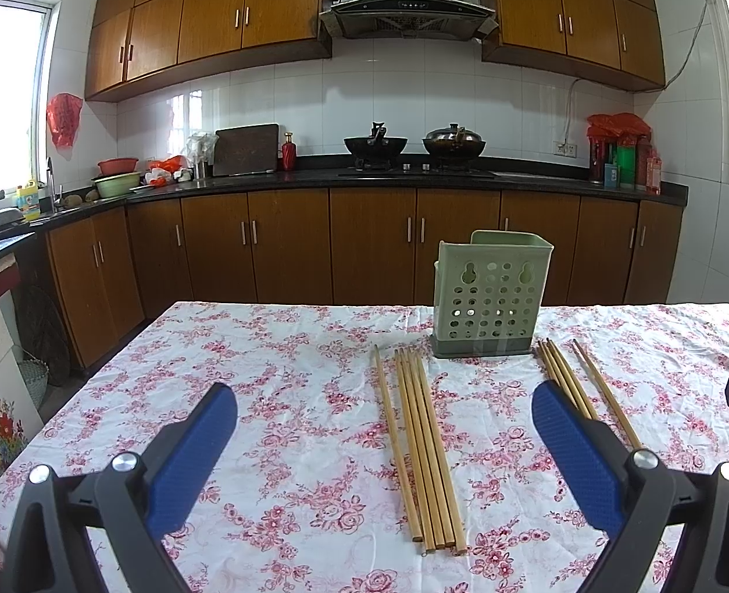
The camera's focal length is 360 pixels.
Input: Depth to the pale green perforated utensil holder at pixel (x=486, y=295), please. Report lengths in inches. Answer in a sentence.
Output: Along the camera's viewing axis, the pale green perforated utensil holder at pixel (x=486, y=295) is 14.7 inches out.
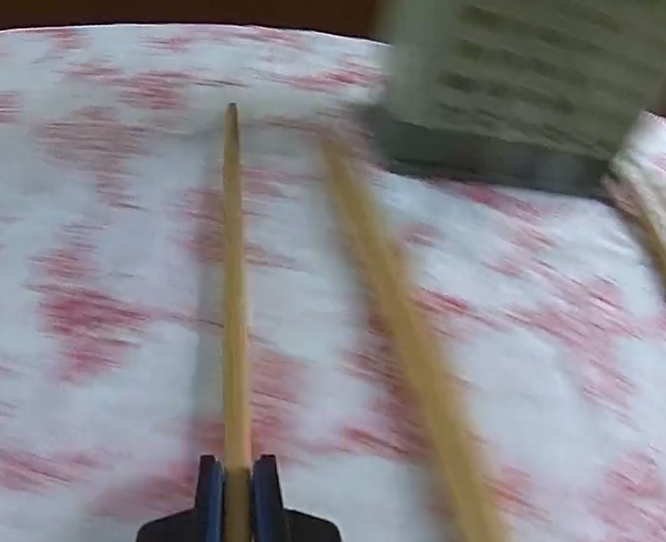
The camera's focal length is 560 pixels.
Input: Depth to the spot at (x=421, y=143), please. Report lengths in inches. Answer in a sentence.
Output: Along the camera's viewing axis, the spot at (x=421, y=143) is 8.6 inches out.
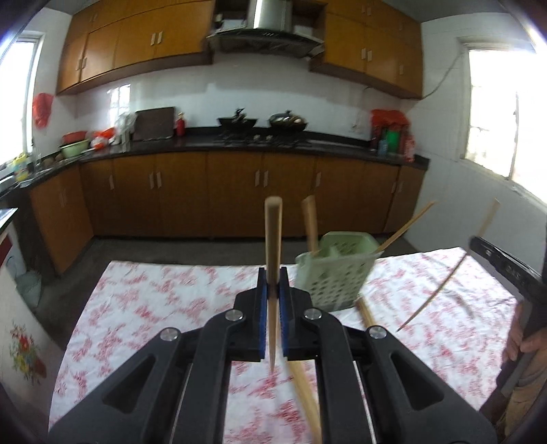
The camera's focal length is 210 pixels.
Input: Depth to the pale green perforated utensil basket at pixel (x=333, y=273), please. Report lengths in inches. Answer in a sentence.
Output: Along the camera's viewing axis, the pale green perforated utensil basket at pixel (x=333, y=273) is 11.8 inches out.
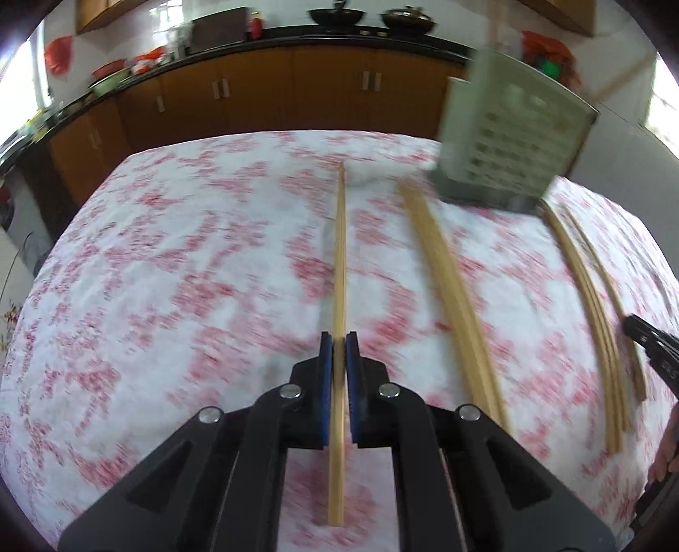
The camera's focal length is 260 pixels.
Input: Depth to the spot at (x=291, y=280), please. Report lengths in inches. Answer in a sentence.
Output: Along the camera's viewing axis, the spot at (x=291, y=280) is 5.8 inches out.
